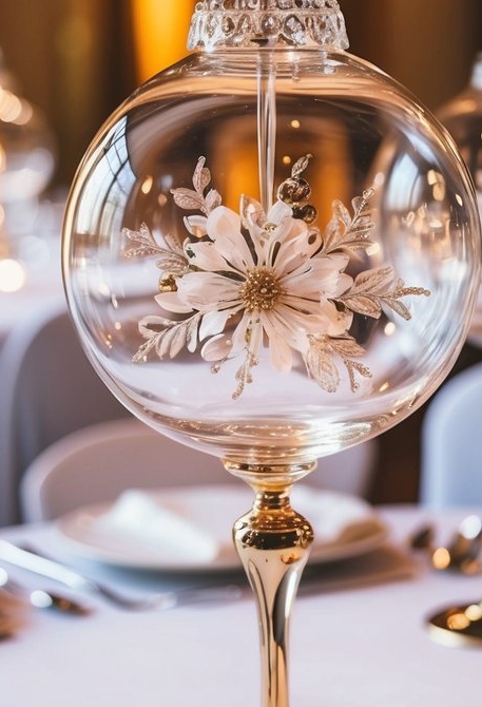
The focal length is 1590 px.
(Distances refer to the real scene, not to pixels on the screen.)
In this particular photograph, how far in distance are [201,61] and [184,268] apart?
134mm

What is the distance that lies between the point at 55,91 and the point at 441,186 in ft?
21.0

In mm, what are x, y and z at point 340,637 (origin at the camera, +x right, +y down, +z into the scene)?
(85, 242, 1357)

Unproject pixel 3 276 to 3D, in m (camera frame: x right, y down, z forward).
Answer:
(-0.59, -0.19, 3.93)

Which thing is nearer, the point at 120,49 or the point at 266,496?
the point at 266,496

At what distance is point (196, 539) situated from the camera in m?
1.53

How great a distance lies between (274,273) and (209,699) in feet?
1.53

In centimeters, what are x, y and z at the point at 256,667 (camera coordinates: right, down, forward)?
(1, 25, 127)

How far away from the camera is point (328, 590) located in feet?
4.89

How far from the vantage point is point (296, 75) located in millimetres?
888

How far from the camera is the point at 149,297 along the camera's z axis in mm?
888

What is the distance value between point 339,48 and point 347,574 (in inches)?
28.7

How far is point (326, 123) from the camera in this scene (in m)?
0.87

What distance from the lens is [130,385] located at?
0.92m

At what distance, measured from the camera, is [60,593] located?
148 cm

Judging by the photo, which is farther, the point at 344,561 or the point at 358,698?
the point at 344,561

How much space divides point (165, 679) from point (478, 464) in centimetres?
118

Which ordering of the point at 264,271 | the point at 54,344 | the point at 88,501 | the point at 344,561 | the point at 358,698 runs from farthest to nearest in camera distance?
the point at 54,344 > the point at 88,501 > the point at 344,561 > the point at 358,698 > the point at 264,271

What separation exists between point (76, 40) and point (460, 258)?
6384mm

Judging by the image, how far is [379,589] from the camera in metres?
1.50

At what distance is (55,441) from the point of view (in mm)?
2997

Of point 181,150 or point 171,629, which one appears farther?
point 171,629

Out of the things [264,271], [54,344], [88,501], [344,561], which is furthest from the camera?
[54,344]
